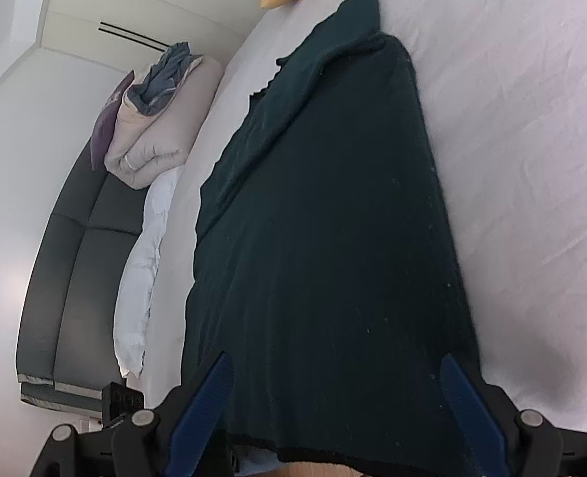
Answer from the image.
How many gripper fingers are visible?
There are two gripper fingers visible.

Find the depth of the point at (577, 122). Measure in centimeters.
About 8.4 cm.

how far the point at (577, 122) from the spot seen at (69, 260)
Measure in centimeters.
About 181.8 cm.

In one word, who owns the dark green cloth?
Unknown

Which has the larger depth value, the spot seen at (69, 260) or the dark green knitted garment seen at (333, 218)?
The spot seen at (69, 260).

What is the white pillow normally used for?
Resting the head

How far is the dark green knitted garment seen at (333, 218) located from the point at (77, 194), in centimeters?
About 184.3 cm.

